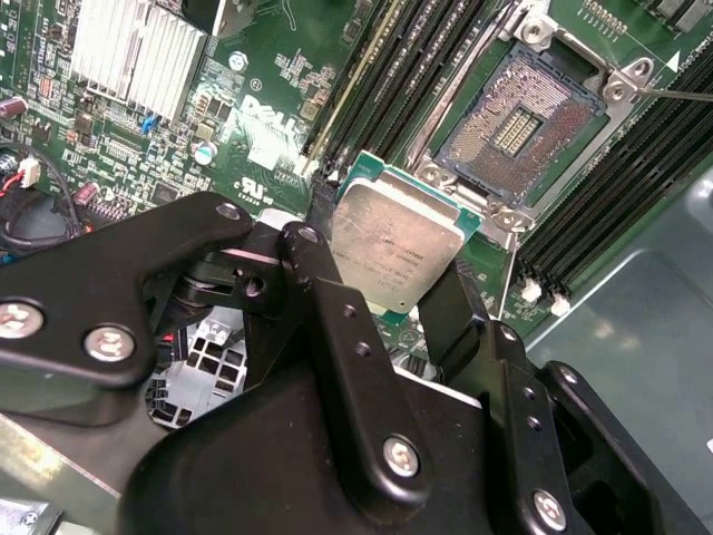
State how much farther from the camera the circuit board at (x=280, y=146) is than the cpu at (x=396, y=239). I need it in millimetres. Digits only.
59

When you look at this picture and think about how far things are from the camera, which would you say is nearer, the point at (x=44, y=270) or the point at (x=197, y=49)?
point at (x=44, y=270)

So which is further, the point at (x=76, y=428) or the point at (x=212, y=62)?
point at (x=212, y=62)

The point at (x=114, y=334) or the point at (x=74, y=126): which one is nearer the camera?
point at (x=114, y=334)

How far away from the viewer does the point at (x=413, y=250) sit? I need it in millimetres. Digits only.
149

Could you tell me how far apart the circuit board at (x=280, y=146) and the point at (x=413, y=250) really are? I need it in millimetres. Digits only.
94

